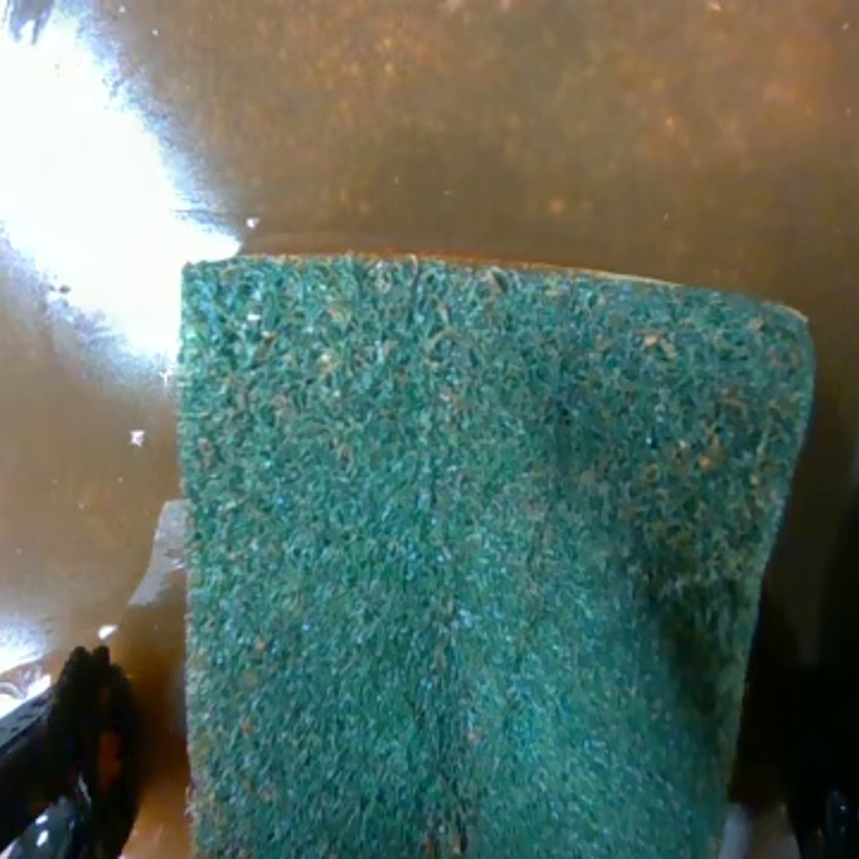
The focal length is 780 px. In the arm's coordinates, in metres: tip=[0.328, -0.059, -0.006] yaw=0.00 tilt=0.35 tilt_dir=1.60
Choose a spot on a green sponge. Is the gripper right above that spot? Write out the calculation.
Green sponge: at (480, 549)
Spot straight below the gripper: (451, 705)
Gap right in the image ≈ 0.003 m
Gap up in the image ≈ 0.024 m
Image right, in the arm's axes = (cos(yaw), sin(yaw)) = (cos(0.00), sin(0.00)) = (1.000, 0.000)
Image up, in the arm's axes = (-sin(yaw), cos(yaw)) = (0.000, 1.000)
Move = gap right × image right + gap up × image up = 0.003 × (1.000, 0.000) + 0.024 × (0.000, 1.000) = (0.003, 0.024) m
Goal = tip + move = (0.328, -0.059) + (0.003, 0.024) = (0.331, -0.035) m
Length of the move = √(0.003² + 0.024²) = 0.024 m
Lined up (within 0.02 m)? 0.024 ≥ 0.02, so no
